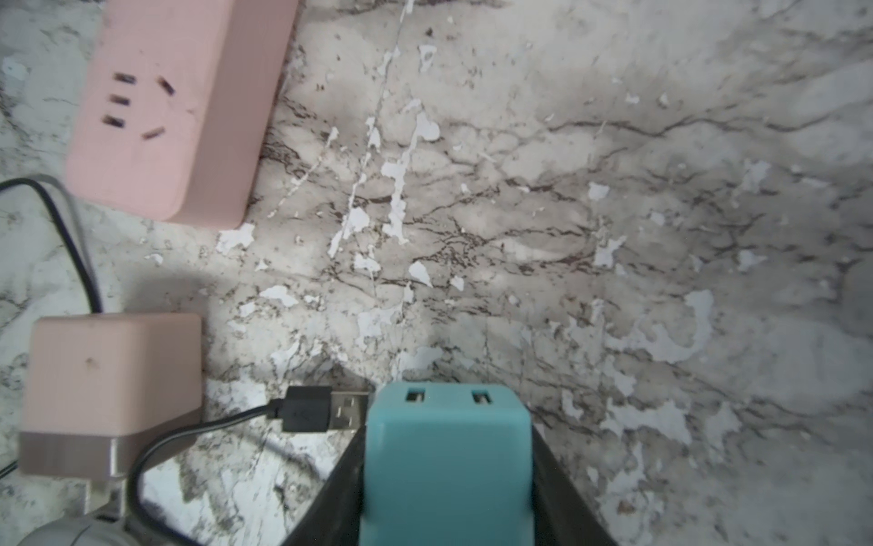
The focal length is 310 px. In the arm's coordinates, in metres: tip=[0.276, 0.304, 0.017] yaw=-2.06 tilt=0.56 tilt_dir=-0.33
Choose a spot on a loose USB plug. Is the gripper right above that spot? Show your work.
Loose USB plug: pixel (325, 408)
Spot straight below the gripper: (440, 445)
Gap right in the picture ≈ -0.037 m
Gap up in the picture ≈ 0.008 m
Picture right, in the arm's axes = (cos(yaw), sin(yaw)) = (cos(-2.06), sin(-2.06)) = (-0.470, -0.883)
Picture up, in the arm's axes = (-sin(yaw), cos(yaw)) = (0.883, -0.470)
Move = gap right · picture right + gap up · picture up = -0.037 · (-0.470, -0.883) + 0.008 · (0.883, -0.470) = (0.024, 0.029) m
New position = tip + move = (0.276, 0.304) + (0.024, 0.029) = (0.300, 0.333) m
Length of the move = √(0.024² + 0.029²) = 0.038 m
Lined up (within 0.02 m)? 0.038 ≥ 0.02, so no
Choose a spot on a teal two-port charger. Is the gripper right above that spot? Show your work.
Teal two-port charger: pixel (446, 482)
Spot straight below the gripper: (440, 445)
Gap right in the picture ≈ 0.004 m
Gap up in the picture ≈ 0.003 m
Picture right, in the arm's axes = (cos(yaw), sin(yaw)) = (cos(-2.06), sin(-2.06)) = (-0.470, -0.883)
Picture up, in the arm's axes = (-sin(yaw), cos(yaw)) = (0.883, -0.470)
Move = gap right · picture right + gap up · picture up = 0.004 · (-0.470, -0.883) + 0.003 · (0.883, -0.470) = (0.001, -0.005) m
New position = tip + move = (0.276, 0.304) + (0.001, -0.005) = (0.277, 0.299) m
Length of the move = √(0.001² + (-0.005)²) = 0.005 m
Lined up (within 0.02 m)? 0.005 < 0.02, so yes
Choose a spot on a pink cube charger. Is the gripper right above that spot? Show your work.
Pink cube charger: pixel (113, 391)
Spot straight below the gripper: (440, 445)
Gap right in the picture ≈ -0.096 m
Gap up in the picture ≈ 0.016 m
Picture right, in the arm's axes = (cos(yaw), sin(yaw)) = (cos(-2.06), sin(-2.06)) = (-0.470, -0.883)
Picture up, in the arm's axes = (-sin(yaw), cos(yaw)) = (0.883, -0.470)
Move = gap right · picture right + gap up · picture up = -0.096 · (-0.470, -0.883) + 0.016 · (0.883, -0.470) = (0.059, 0.077) m
New position = tip + move = (0.276, 0.304) + (0.059, 0.077) = (0.335, 0.381) m
Length of the move = √(0.059² + 0.077²) = 0.097 m
Lined up (within 0.02 m)? 0.097 ≥ 0.02, so no
